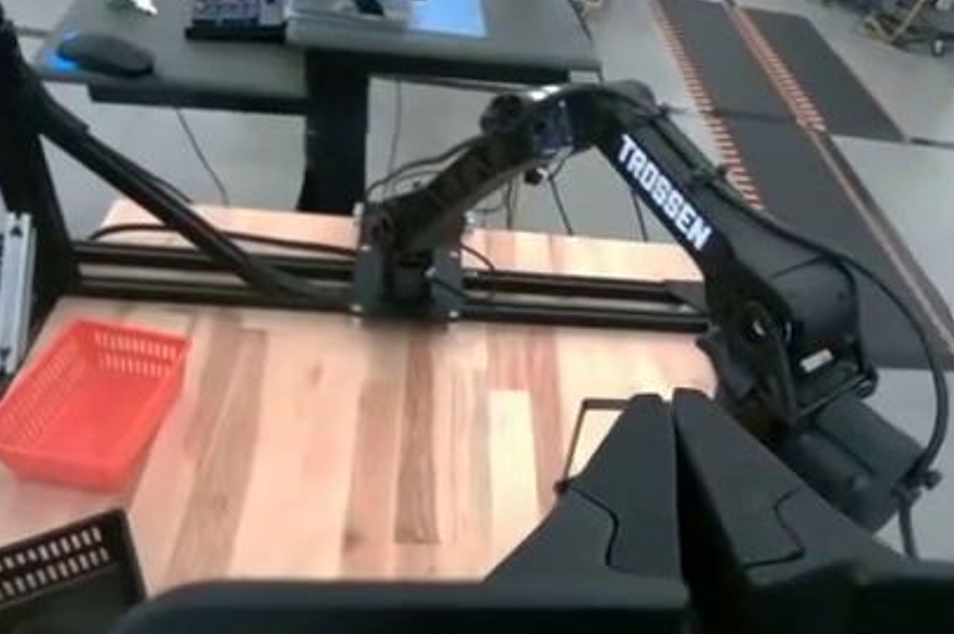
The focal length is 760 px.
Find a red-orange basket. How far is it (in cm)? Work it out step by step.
Position in the image: (71, 423)
Opposite edges: (35, 477), (136, 330)
Span in the image = sqrt((136 - 35)^2 + (477 - 330)^2) = 178 px
True span: about 15.7 cm
Distance = focal length * true span / span in the image = 760 * 15.7 / 178 = 67.0 cm
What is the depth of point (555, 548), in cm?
6.2
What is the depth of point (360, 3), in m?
1.156
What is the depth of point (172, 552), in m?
0.622
